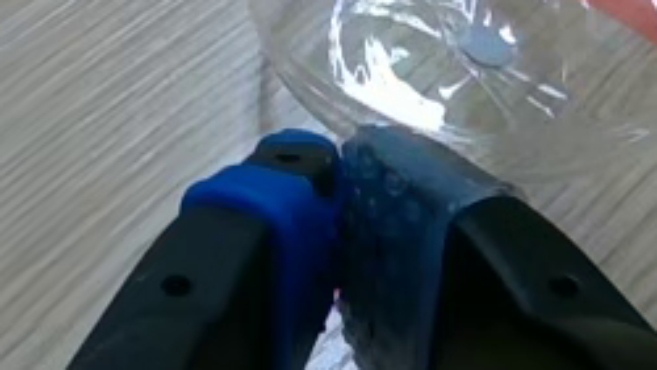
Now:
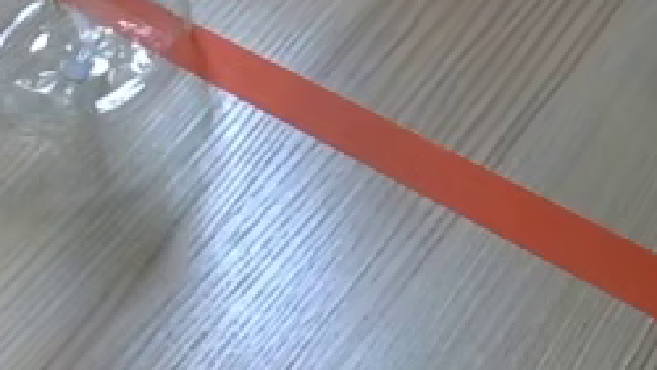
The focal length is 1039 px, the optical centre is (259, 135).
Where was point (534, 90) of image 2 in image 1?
out of view
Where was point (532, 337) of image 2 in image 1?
out of view
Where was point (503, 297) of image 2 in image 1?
out of view
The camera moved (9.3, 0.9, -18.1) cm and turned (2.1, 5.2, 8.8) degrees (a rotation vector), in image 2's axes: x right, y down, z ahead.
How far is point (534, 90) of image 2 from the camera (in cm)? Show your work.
In image 1: out of view, so can't triangulate
Depth ≈ 35.8 cm
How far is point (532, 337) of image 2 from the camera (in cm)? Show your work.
In image 1: out of view, so can't triangulate
Depth ≈ 30.4 cm
